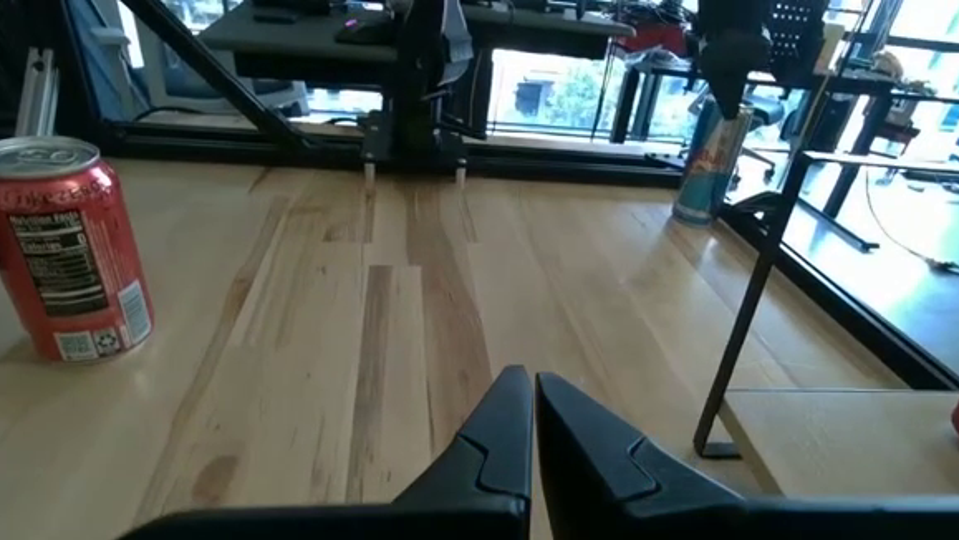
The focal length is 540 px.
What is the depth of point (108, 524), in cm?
24.6
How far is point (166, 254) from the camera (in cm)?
44.1
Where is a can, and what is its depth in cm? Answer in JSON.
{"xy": [43, 191], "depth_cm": 26.4}
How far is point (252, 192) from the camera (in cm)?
55.9
